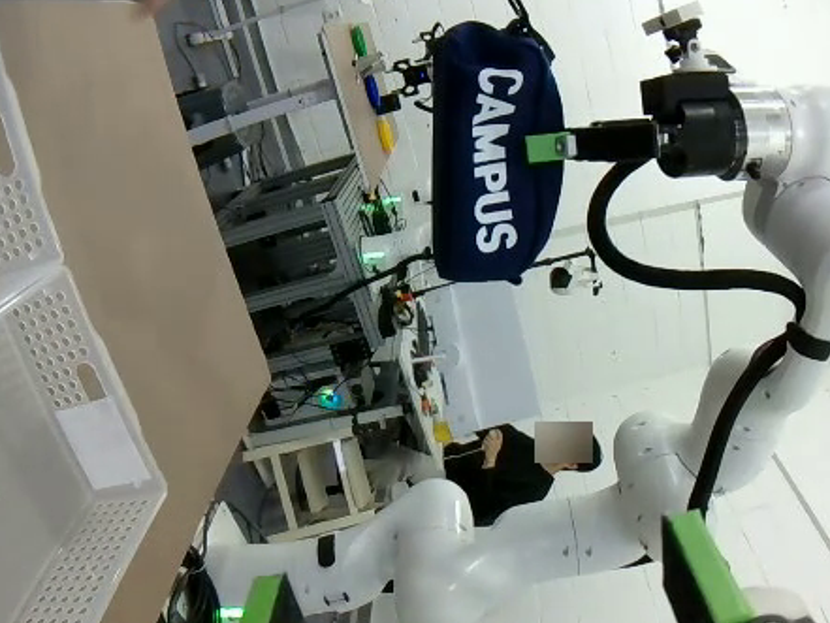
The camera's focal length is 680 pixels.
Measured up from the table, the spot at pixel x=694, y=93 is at 576 mm.
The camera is 391 mm above the table.
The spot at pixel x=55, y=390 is 17 mm above the table.
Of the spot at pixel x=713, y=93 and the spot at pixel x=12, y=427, the spot at pixel x=12, y=427 is lower.
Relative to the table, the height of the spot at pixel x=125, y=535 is 59 mm.
